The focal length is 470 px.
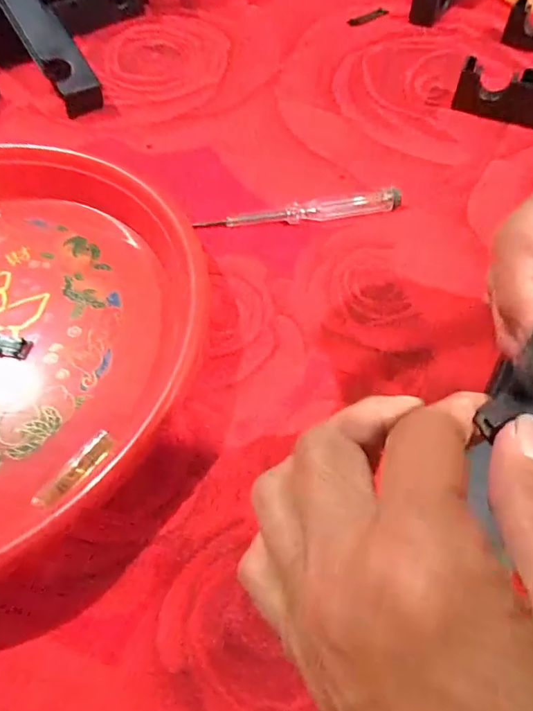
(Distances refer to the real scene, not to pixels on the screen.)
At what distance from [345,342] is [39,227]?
0.655ft

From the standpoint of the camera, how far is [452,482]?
115mm

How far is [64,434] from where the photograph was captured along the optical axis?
0.218m

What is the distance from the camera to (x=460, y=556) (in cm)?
10.1

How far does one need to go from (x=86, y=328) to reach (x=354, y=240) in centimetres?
16.3

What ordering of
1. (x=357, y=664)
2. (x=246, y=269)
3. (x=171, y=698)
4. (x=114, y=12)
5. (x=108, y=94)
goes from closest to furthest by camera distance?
1. (x=357, y=664)
2. (x=171, y=698)
3. (x=246, y=269)
4. (x=108, y=94)
5. (x=114, y=12)

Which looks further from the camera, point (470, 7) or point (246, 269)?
point (470, 7)

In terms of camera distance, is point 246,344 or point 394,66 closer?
point 246,344

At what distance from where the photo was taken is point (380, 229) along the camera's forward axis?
0.940 ft

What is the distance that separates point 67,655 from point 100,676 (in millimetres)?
15

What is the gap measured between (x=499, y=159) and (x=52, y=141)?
1.060 feet

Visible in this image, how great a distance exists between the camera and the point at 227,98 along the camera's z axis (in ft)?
1.183

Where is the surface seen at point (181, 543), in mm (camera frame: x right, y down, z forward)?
(-35, 76, 196)

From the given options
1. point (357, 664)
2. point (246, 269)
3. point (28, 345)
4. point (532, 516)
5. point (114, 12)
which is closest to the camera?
point (357, 664)

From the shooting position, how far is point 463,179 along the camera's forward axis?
1.006ft

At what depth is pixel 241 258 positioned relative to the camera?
278 mm

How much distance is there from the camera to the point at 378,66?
0.384 m

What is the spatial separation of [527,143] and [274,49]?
8.93 inches

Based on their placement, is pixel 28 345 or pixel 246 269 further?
pixel 246 269

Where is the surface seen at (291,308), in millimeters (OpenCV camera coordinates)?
(14, -27, 262)

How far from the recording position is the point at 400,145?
12.98 inches

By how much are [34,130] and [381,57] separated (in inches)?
11.57

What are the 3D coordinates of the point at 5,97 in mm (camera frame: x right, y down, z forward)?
(-206, -205, 357)
